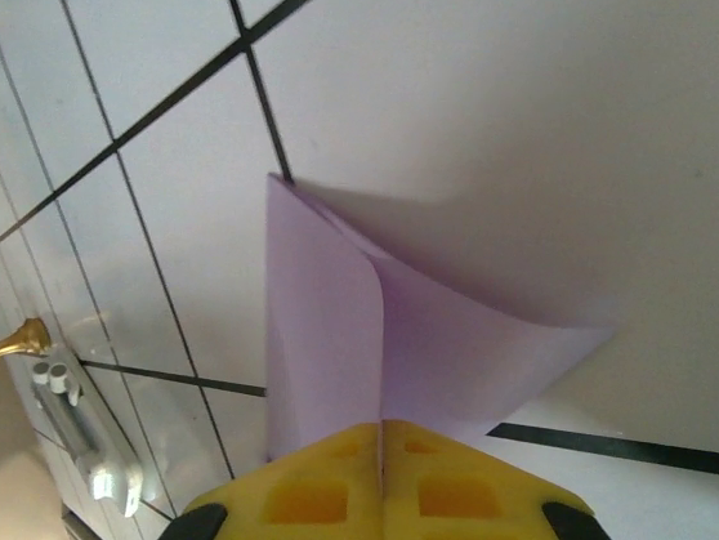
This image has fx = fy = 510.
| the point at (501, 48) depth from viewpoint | 8.2cm. |
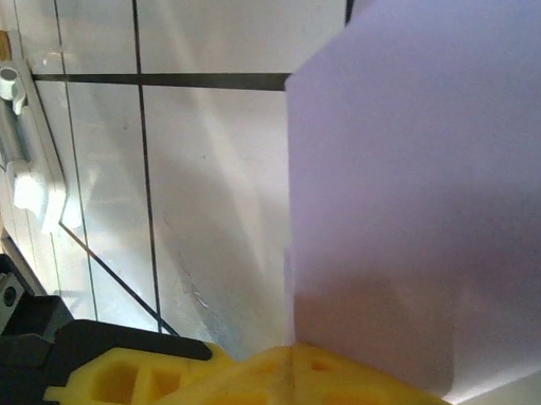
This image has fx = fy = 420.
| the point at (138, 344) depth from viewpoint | 11.1cm. |
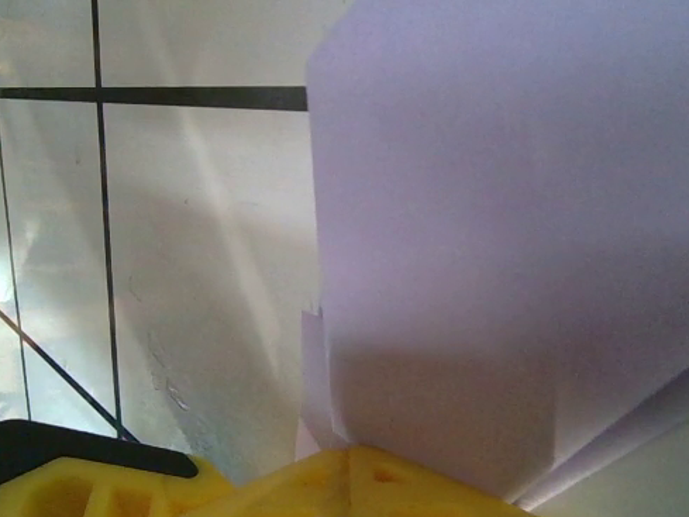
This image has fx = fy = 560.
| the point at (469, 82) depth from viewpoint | 6.8cm. |
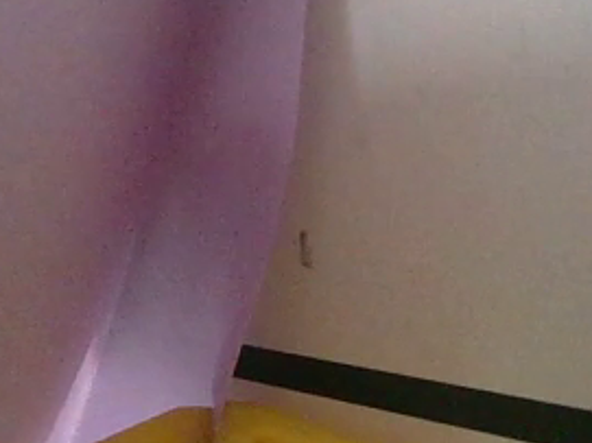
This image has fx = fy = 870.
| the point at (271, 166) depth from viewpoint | 9.1cm. |
